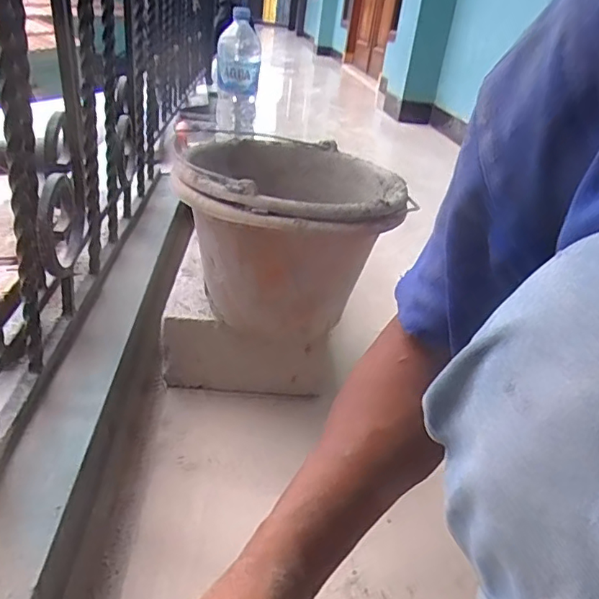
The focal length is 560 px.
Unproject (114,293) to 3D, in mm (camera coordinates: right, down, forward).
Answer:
(-231, -8, 702)

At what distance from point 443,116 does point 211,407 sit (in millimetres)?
2031

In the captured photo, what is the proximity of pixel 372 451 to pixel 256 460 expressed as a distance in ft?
0.84

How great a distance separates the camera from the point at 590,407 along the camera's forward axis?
0.16 m

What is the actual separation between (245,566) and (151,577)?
18.4 cm

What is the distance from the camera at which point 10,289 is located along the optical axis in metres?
0.54

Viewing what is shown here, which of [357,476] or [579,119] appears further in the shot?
[357,476]

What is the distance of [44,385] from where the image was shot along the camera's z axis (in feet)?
1.71

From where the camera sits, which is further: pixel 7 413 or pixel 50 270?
pixel 50 270

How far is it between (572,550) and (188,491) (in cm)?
44.1

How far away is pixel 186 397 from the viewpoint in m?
0.68

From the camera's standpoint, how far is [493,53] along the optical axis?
2.59 m

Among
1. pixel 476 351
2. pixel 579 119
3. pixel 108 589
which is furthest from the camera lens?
pixel 108 589

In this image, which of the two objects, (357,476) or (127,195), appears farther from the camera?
(127,195)

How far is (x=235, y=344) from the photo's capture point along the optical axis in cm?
67.3

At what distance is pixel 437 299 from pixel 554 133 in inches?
5.40

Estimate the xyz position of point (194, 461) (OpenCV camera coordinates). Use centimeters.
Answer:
(-10.8, 16.7, 58.0)

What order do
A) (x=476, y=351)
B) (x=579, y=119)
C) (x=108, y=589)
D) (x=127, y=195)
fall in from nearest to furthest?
(x=476, y=351), (x=579, y=119), (x=108, y=589), (x=127, y=195)

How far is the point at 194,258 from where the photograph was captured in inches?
30.77

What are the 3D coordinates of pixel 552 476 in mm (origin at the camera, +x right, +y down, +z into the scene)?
(73, 51, 162)

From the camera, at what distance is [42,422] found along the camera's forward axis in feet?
1.61

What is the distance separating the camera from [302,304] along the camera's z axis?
58.2 cm

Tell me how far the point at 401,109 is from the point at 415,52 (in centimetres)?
25.1
